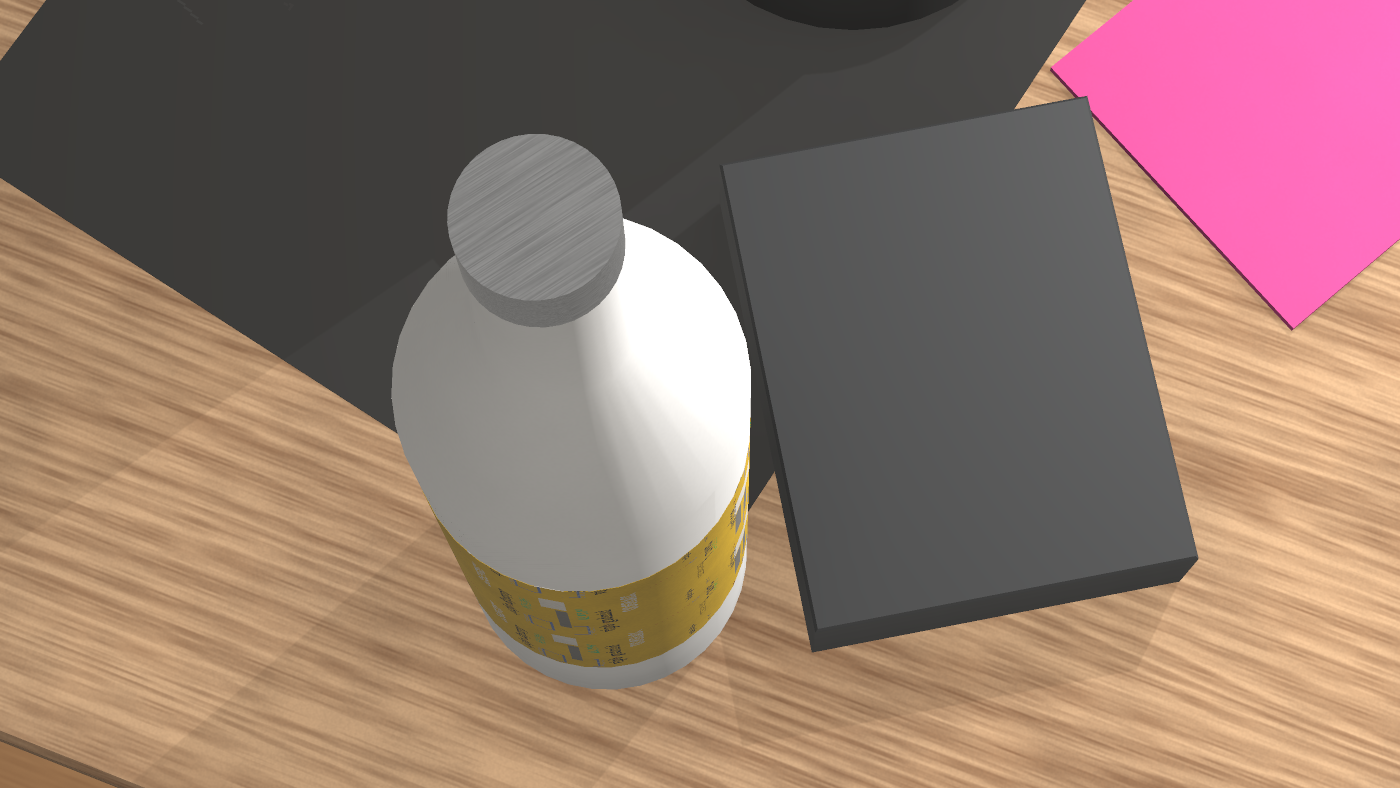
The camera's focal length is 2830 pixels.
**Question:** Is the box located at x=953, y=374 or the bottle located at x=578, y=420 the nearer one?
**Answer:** The bottle

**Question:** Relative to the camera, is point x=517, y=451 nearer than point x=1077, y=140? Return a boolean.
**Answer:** True

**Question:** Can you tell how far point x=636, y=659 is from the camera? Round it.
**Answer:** 72 centimeters

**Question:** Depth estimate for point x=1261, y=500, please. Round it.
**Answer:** 78 centimeters

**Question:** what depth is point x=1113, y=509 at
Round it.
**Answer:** 74 centimeters

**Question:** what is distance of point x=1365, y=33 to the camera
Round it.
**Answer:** 81 centimeters

